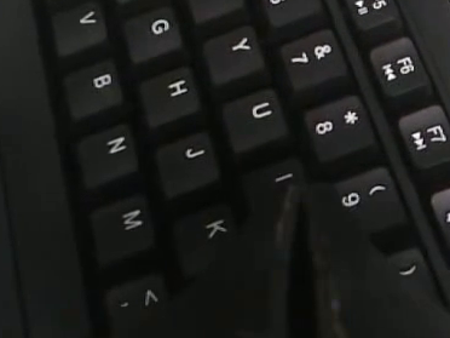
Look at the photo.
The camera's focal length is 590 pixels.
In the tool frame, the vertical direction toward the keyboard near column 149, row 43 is up.
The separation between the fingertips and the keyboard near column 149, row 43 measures 0.072 m.
